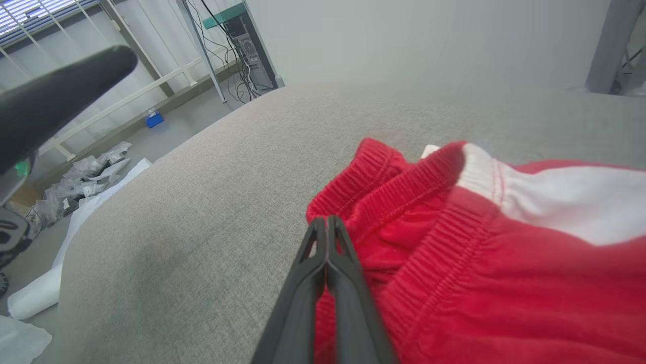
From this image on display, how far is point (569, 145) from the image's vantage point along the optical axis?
161 millimetres

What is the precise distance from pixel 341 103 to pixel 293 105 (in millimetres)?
94

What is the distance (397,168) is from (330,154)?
0.407 ft

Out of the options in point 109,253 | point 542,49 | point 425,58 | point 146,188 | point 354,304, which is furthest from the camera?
point 425,58

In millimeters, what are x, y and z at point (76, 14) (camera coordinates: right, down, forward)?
(-1484, -1109, 1386)

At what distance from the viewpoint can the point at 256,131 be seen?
1.164ft

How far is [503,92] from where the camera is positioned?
245 millimetres

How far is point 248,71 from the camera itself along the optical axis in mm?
1495

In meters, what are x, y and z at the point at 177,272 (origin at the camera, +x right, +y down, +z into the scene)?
(-0.118, 0.058, 0.198)

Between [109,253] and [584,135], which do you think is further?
[109,253]

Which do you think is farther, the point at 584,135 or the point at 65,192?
the point at 65,192

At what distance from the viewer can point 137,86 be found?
1708 mm

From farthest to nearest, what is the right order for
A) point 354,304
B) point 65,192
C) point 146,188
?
point 65,192 > point 146,188 > point 354,304

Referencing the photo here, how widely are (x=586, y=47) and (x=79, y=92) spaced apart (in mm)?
619

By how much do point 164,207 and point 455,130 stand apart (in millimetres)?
311

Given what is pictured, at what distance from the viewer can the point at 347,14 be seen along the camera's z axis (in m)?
0.624

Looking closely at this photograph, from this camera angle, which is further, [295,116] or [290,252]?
[295,116]

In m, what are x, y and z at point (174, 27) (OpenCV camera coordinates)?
(-1.069, -1.237, 1.734)

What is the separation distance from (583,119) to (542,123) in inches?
1.09

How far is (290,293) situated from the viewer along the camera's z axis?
6.9 cm

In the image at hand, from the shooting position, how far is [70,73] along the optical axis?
0.388 ft

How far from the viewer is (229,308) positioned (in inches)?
6.19

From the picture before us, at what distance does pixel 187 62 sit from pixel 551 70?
2.228m
